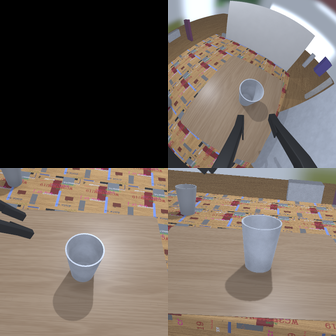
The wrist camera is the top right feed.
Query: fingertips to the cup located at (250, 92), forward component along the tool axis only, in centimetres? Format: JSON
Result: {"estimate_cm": 21.4}
